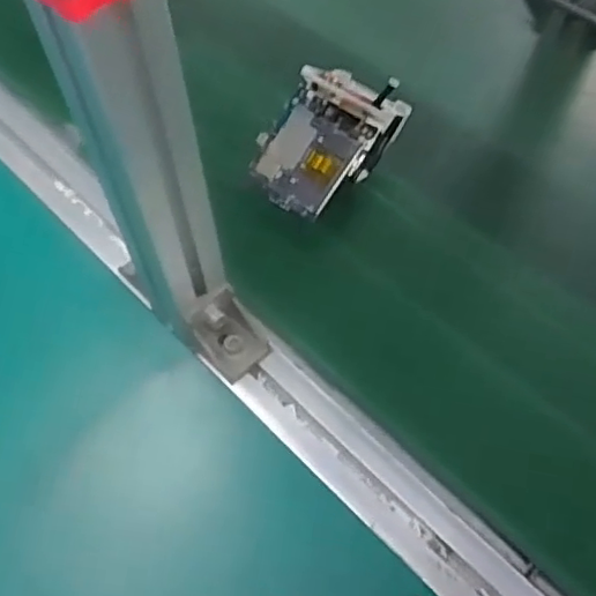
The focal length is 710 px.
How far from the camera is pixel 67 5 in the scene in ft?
0.796

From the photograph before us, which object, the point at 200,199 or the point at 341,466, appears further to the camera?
the point at 341,466

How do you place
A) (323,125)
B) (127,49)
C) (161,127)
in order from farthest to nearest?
(323,125) → (161,127) → (127,49)

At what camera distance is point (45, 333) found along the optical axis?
53.6 cm

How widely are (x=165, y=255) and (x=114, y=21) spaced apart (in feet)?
0.471

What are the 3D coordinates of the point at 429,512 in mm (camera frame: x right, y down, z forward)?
(74, 121, 405)

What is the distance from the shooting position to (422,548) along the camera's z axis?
1.302 ft

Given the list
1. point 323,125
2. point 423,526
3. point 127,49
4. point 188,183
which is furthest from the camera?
point 323,125

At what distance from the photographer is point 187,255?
0.390m

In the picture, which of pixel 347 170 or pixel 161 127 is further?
pixel 347 170

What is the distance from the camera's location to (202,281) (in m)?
0.422

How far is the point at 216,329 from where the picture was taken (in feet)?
1.471

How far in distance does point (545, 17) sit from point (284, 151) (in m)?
0.304

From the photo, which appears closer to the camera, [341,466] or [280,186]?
[341,466]

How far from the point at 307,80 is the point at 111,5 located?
28.5cm

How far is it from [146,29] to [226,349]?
22.5cm

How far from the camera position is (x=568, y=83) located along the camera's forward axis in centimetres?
63.3

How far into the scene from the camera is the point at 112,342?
1.771 feet

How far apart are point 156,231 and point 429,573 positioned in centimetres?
23.1

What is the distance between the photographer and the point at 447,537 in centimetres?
39.9

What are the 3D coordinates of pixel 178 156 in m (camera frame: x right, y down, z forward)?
(-0.056, -0.067, 0.333)

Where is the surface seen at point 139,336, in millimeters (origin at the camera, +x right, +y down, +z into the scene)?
(-121, 29, 541)

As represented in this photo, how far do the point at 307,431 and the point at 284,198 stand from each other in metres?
0.169
